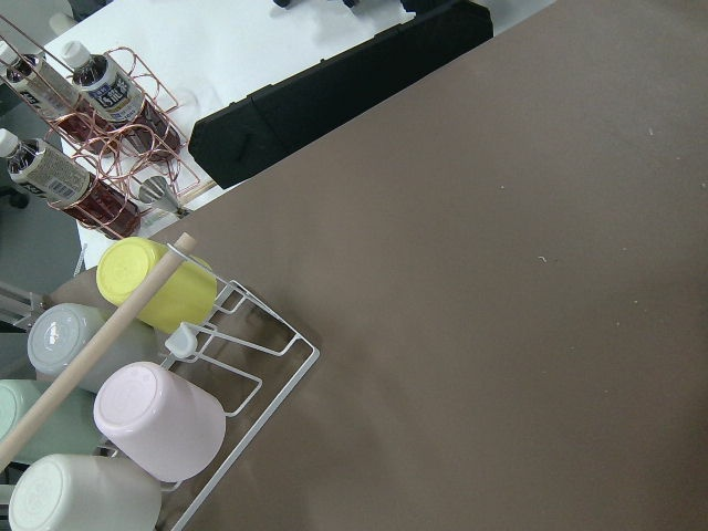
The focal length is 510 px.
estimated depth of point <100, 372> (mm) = 419
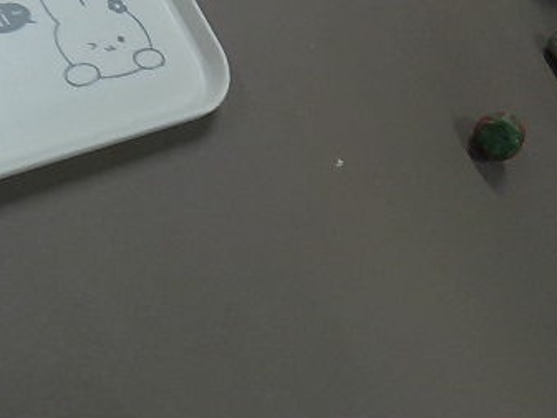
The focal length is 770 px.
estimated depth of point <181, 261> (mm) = 358
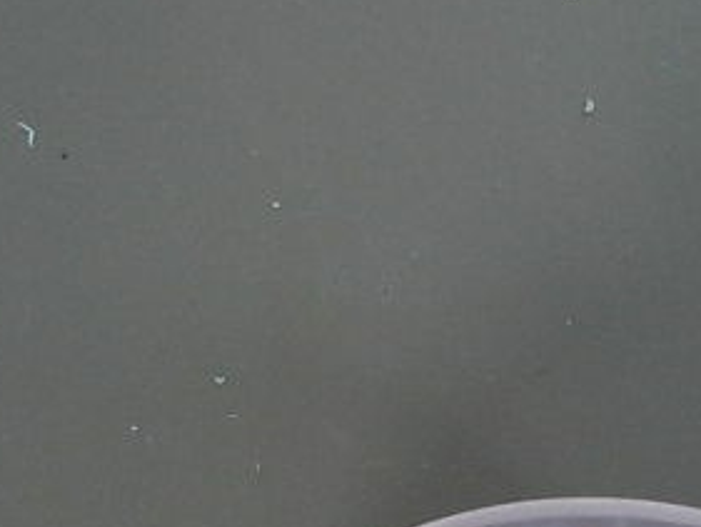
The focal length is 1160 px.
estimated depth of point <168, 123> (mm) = 326
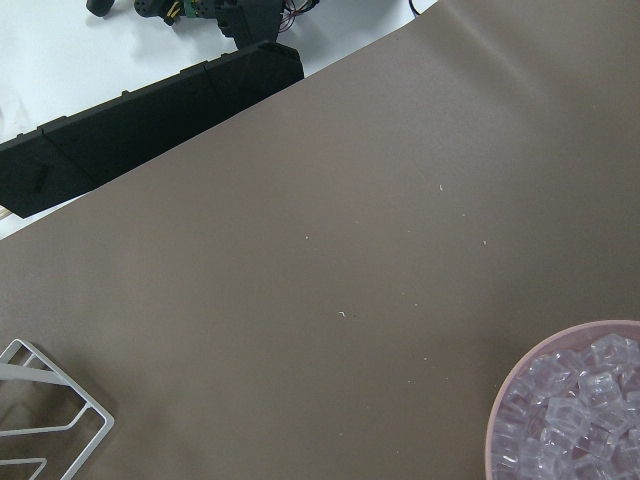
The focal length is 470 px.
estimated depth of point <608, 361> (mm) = 344
